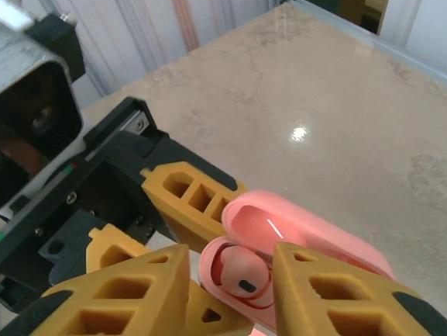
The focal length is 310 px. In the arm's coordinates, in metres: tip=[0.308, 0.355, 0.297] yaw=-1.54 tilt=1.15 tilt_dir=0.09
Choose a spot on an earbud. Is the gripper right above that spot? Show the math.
Earbud: at (243, 274)
Spot straight below the gripper: (237, 270)
Offset right in the picture ≈ 0.002 m
Offset up in the picture ≈ -0.001 m
Picture right, in the arm's axes = (cos(yaw), sin(yaw)) = (cos(-1.54), sin(-1.54)) = (0.031, -1.000)
Picture up, in the arm's axes = (-sin(yaw), cos(yaw)) = (1.000, 0.031)
Move = offset right × picture right + offset up × picture up = 0.002 × (0.031, -1.000) + (-0.001) × (1.000, 0.031) = (-0.001, -0.002) m
New position = tip + move = (0.308, 0.355) + (-0.001, -0.002) = (0.307, 0.353) m
Distance to move = √((-0.001)² + (-0.002)²) = 0.002 m
Lined up (within 0.02 m)? 0.002 < 0.02, so yes
